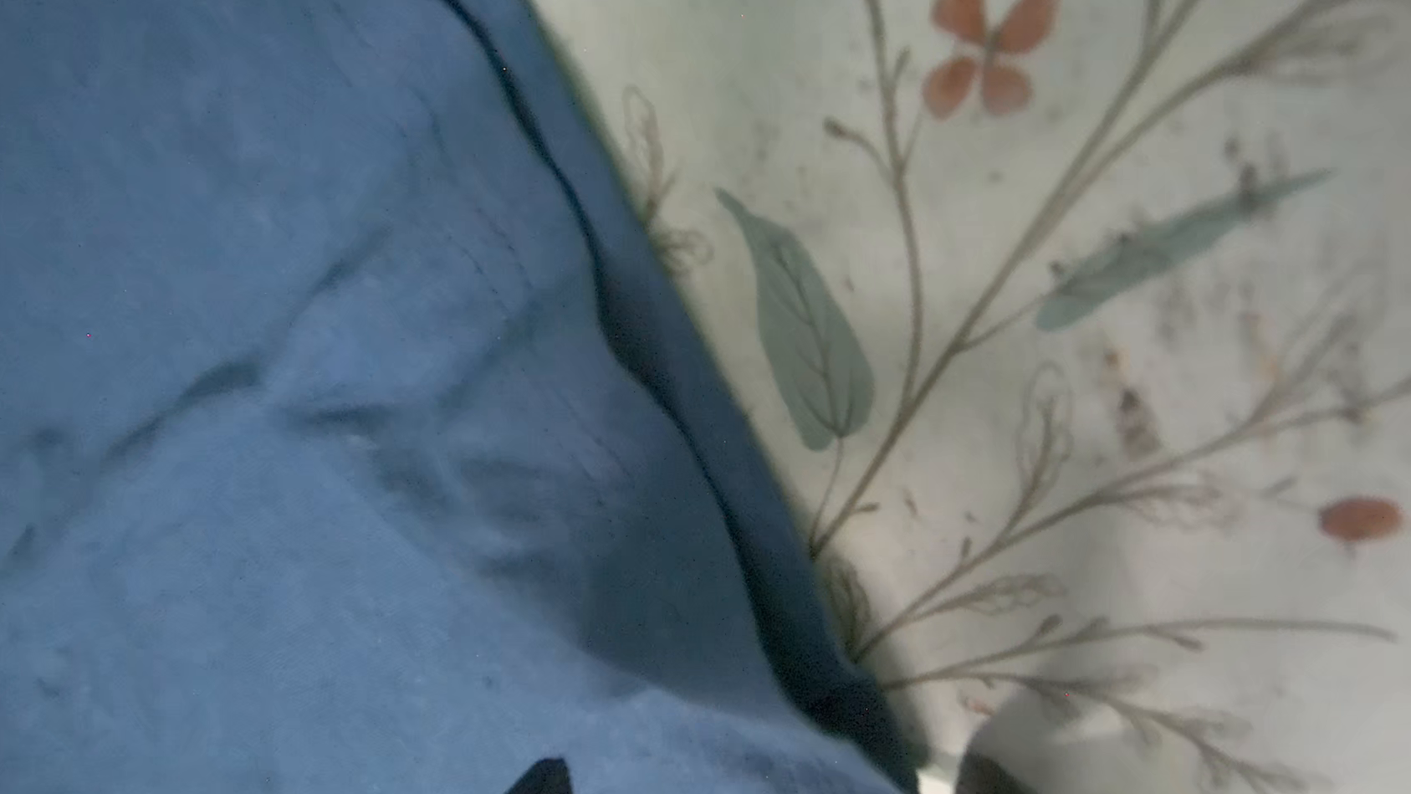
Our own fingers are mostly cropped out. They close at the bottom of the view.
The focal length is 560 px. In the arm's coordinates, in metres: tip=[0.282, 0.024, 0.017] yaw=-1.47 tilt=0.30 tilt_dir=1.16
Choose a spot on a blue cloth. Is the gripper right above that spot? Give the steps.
Blue cloth: pixel (396, 542)
Where the gripper would land: (772, 757)
Error right in the image ≈ -0.073 m
Error up in the image ≈ 0.032 m
Image right, in the arm's axes = (cos(yaw), sin(yaw)) = (cos(-1.47), sin(-1.47)) = (0.101, -0.995)
Image up, in the arm's axes = (-sin(yaw), cos(yaw)) = (0.995, 0.101)
Move = error right × image right + error up × image up = -0.073 × (0.101, -0.995) + 0.032 × (0.995, 0.101) = (0.024, 0.076) m
New position = tip + move = (0.282, 0.024) + (0.024, 0.076) = (0.306, 0.100) m
Distance to move = √(0.024² + 0.076²) = 0.080 m
Lined up (within 0.02 m)? 0.080 ≥ 0.02, so no
